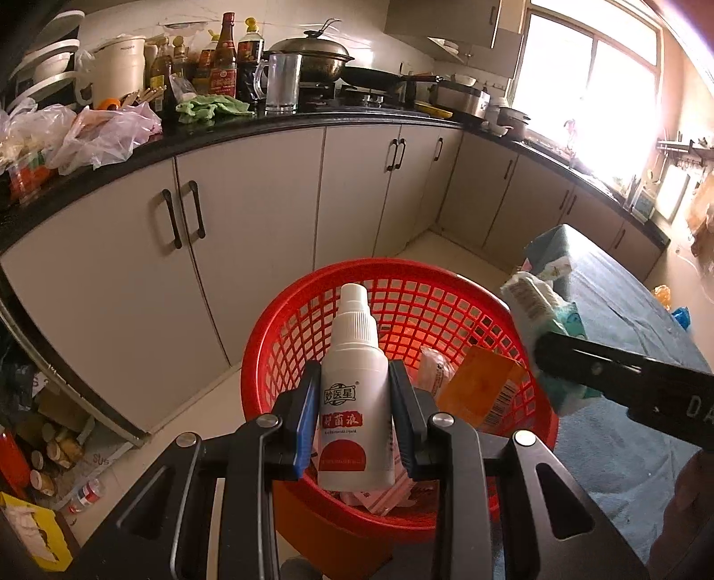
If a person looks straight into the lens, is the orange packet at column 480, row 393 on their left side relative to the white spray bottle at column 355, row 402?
yes
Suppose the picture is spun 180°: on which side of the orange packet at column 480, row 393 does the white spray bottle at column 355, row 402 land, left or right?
right
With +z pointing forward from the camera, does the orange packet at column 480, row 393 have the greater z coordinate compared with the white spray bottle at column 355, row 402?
yes
